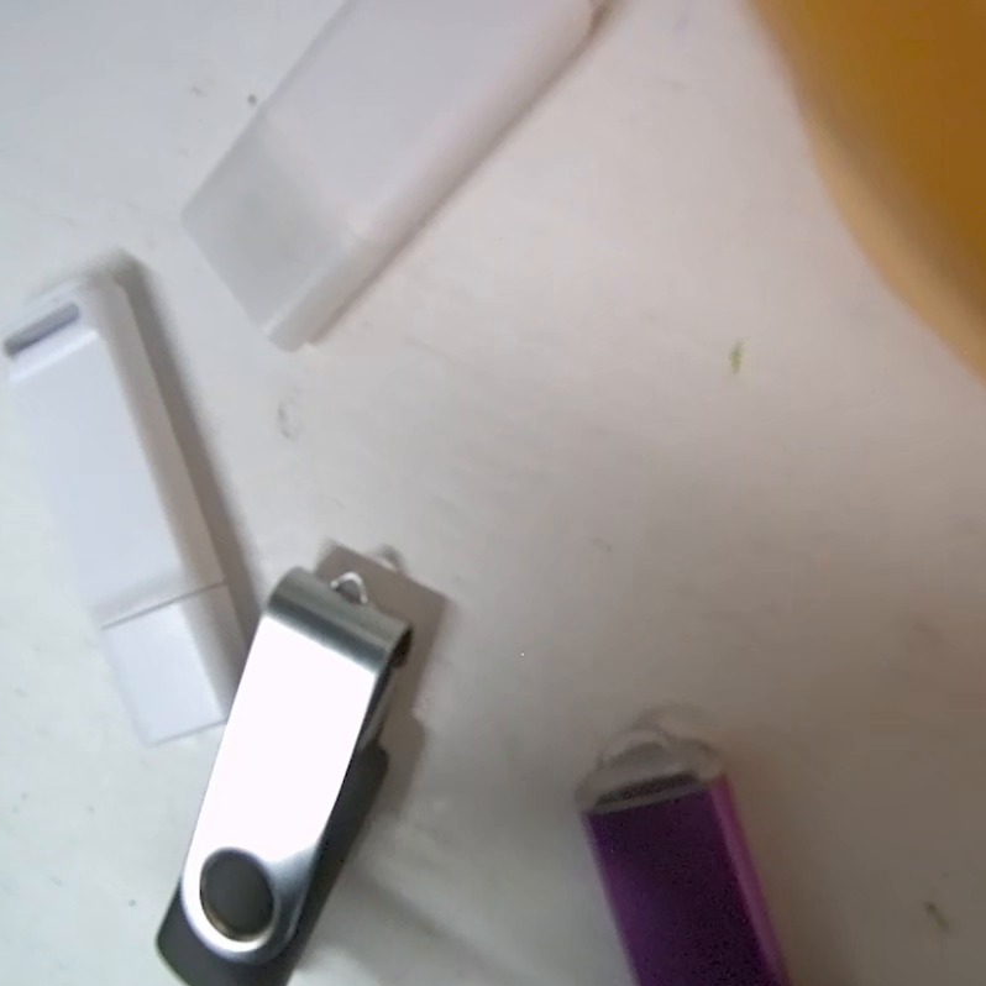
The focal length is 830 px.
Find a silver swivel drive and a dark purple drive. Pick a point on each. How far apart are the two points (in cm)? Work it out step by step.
Silver swivel drive: pixel (304, 740), depth ≈ 10.1 cm
Dark purple drive: pixel (687, 919), depth ≈ 9.3 cm
Gap across the image ≈ 4.8 cm
Depth gap = 10.1 - 9.3 = 0.8 cm
Straight-line distance = sqrt(gap across the image^2 + depth gap^2) = sqrt(4.8^2 + 0.8^2) = 4.9 cm
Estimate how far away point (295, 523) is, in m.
0.106
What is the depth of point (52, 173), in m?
0.107
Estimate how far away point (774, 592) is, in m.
0.092
